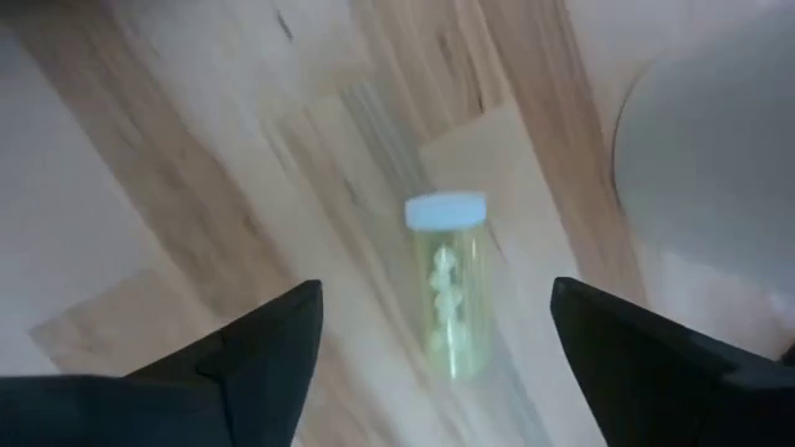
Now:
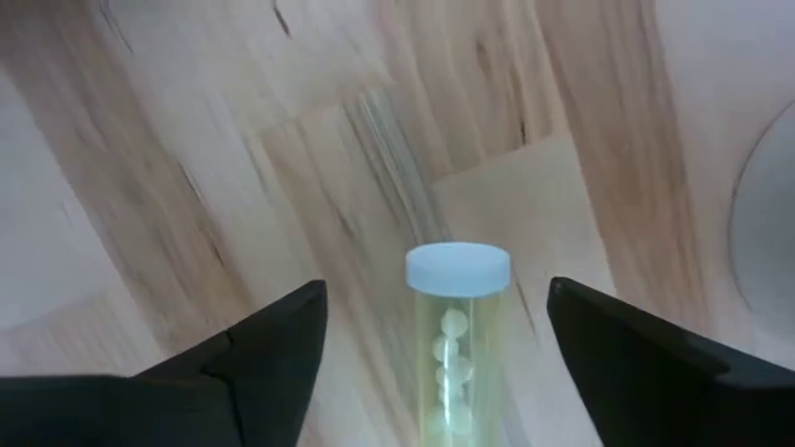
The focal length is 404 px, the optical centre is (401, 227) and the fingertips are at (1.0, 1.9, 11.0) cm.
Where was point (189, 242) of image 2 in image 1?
[223, 217]
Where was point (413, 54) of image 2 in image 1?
[391, 47]
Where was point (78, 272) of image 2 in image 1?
[129, 251]
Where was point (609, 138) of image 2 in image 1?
[543, 102]
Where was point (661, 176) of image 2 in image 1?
[582, 127]
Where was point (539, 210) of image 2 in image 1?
[499, 164]
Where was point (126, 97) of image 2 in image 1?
[158, 98]
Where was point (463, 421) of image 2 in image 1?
[459, 336]
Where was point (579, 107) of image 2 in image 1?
[519, 82]
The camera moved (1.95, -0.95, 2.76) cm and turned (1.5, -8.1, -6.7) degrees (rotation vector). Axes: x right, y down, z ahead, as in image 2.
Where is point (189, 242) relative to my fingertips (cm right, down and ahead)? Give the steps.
In image 1: (223, 217)
Lens distortion: small
Without the rotation = (223, 217) rotated by (-1.5, 8.1, 6.7) degrees = (289, 211)
Disparity in x = 289 - 189 = 100 px
Pixels from centre = 289 - 401 = -112 px
Depth = (focal length * move right - pixels from centre * move ahead) / disparity = (404 * 1.95 - (-112) * 2.76) / 100 = (787.8 - (-309.12)) / 100 = 1096.92 / 100 = 11.0 cm
Right of the camera = (x - centre x) * depth / focal length = (189 - 401) * 11.0 / 404 = -5.8 cm
Down from the camera = (y - centre y) * depth / focal length = (242 - 227) * 11.0 / 404 = 0.4 cm
Offset = (right, down, depth) - fingertips = (-5.8, 0.4, 11.0) - (1.0, 1.9, 11.0) = (-6.8, -1.5, 0.0) cm
Between the fingers? no
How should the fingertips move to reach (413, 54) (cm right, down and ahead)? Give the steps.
In image 1: (391, 47)
Lens distortion: small
Without the rotation = (391, 47) rotated by (-1.5, 8.1, 6.7) degrees = (469, 61)
Disparity in x = 469 - 413 = 56 px
Pixels from centre = 469 - 401 = 68 px
Depth = (focal length * move right - pixels from centre * move ahead) / disparity = (404 * 1.95 - 68 * 2.76) / 56 = (787.8 - 187.68) / 56 = 600.12 / 56 = 10.7 cm
Right of the camera = (x - centre x) * depth / focal length = (413 - 401) * 10.7 / 404 = 0.3 cm
Down from the camera = (y - centre y) * depth / focal length = (54 - 227) * 10.7 / 404 = -4.6 cm
Offset = (right, down, depth) - fingertips = (0.3, -4.6, 10.7) - (1.0, 1.9, 11.0) = (-0.7, -6.5, -0.3) cm
Between the fingers? no
